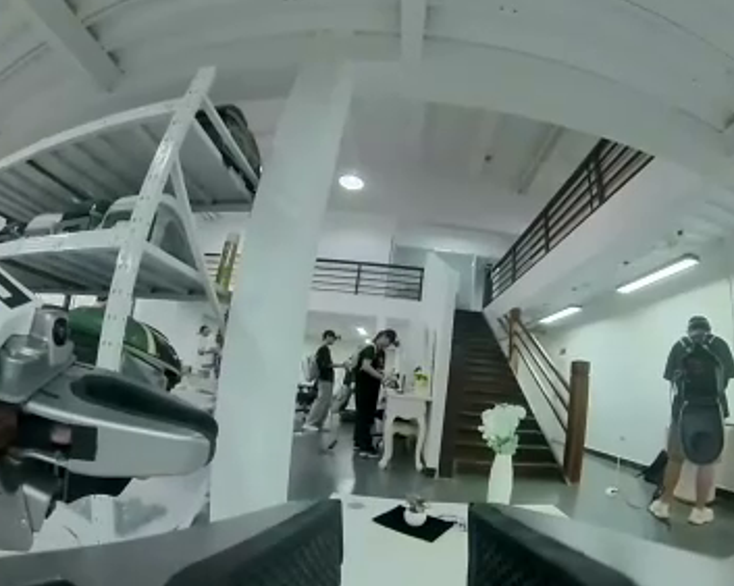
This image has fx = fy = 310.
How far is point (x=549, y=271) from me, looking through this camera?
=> 3.86 m
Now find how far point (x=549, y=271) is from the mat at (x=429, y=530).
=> 4.04 m
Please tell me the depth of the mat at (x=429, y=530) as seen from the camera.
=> 0.68 m
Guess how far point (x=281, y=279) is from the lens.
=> 1.15 m
